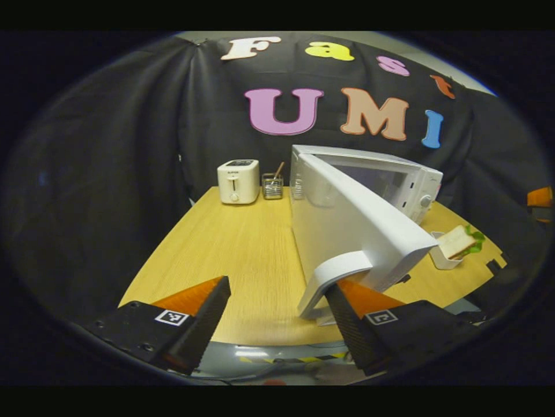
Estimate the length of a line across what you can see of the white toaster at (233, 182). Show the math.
Real size: about 13.4 cm
Opposite edges: (218, 183), (259, 181)
Size in pixels = sqrt((259 - 218)^2 + (183 - 181)^2) = 41 px
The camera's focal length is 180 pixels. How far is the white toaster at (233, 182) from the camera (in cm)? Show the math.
Depth = focal length * real size / size in pixels = 180 * 13.4 / 41 = 58.8 cm
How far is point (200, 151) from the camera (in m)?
0.718
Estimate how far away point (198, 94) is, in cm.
59.2
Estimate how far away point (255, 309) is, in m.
0.256
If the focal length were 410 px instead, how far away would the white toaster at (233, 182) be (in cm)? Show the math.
Depth = focal length * real size / size in pixels = 410 * 13.4 / 41 = 134.0 cm
